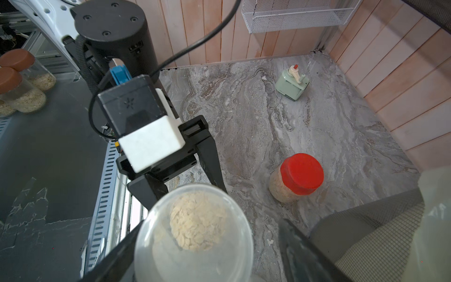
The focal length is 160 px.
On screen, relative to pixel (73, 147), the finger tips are lower.
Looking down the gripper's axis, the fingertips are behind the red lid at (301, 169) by 175 mm.
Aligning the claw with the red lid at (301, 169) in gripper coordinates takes 154 mm to the right and 89 mm down.
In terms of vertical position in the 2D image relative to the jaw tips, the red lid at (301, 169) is further up.
